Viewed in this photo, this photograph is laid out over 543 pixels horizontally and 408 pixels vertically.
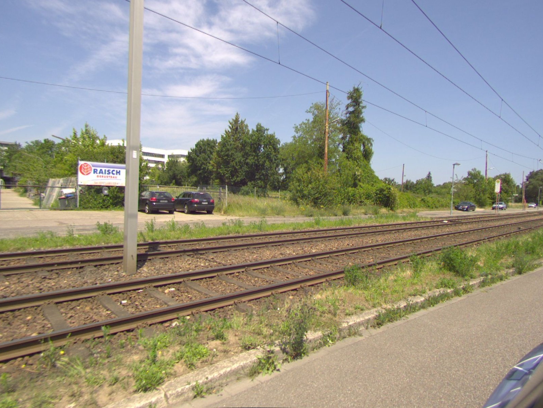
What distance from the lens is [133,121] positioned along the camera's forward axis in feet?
20.0

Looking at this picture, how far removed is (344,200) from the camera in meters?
31.7

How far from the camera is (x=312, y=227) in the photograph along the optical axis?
50.4 ft

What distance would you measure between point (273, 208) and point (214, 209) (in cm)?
421

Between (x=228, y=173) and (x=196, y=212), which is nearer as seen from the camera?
(x=196, y=212)

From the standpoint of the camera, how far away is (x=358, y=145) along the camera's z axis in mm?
49214

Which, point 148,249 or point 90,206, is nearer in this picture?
point 148,249

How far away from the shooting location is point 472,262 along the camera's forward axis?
733cm

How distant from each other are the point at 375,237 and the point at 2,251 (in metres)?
11.5

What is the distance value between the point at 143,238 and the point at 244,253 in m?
3.42

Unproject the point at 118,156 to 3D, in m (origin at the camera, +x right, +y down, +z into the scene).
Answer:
(-11.19, -3.36, 24.07)

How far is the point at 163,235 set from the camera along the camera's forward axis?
10.5 m

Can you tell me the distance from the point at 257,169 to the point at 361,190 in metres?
36.2

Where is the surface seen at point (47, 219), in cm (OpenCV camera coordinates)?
(-1035, 71, 1504)

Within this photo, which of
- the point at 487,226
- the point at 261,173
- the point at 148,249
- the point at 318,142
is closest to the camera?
the point at 148,249

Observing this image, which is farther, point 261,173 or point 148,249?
point 261,173

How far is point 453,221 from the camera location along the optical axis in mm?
24362

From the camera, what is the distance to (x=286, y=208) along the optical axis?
85.4ft

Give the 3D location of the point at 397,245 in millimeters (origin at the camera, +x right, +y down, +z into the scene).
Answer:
(4163, 1319, 11391)

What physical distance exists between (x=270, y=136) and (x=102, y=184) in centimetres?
4601

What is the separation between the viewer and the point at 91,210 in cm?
2060

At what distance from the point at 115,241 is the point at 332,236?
24.0ft

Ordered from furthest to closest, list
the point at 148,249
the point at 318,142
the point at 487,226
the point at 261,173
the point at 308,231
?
the point at 261,173 > the point at 318,142 > the point at 487,226 > the point at 308,231 > the point at 148,249
